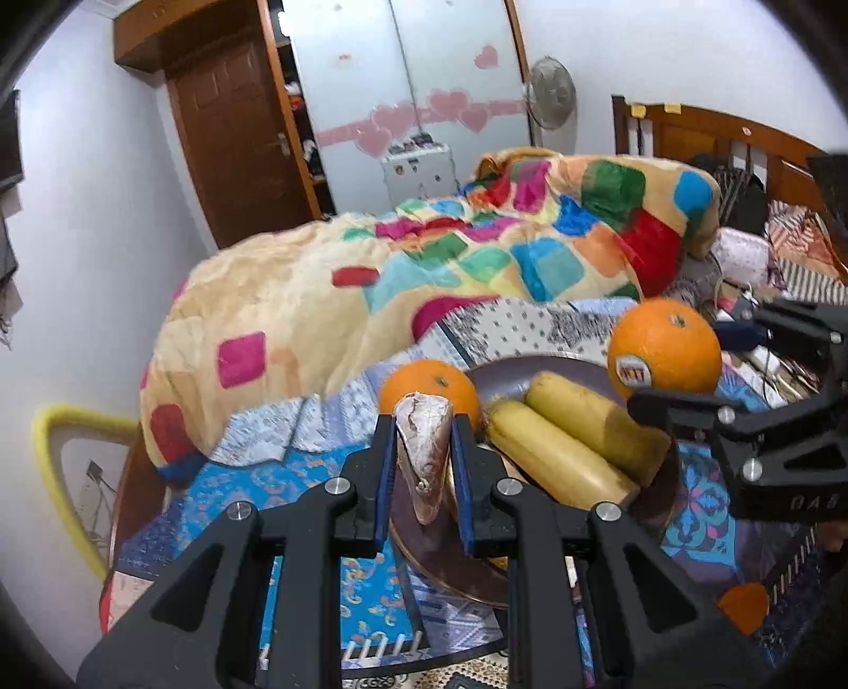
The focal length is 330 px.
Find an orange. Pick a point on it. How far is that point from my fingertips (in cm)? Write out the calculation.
Where the fingertips would meet: at (424, 426), depth ≈ 13.1 cm
Orange: at (428, 376), depth ≈ 20.3 cm
Forward = object depth - fingertip depth = 20.3 - 13.1 = 7.2 cm
Right of the fingertips ≈ 0.2 cm
Down from the fingertips ≈ -1.3 cm
Straight-line distance = √(forward² + right² + down²) = √(7.2² + 0.2² + (-1.3)²) = 7.3 cm
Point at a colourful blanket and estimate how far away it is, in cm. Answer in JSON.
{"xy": [281, 317], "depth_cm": 47.4}
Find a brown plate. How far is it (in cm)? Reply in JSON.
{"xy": [431, 548], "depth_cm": 15.6}
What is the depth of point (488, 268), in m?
0.504
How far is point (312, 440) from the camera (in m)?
0.345
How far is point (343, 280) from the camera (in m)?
0.524
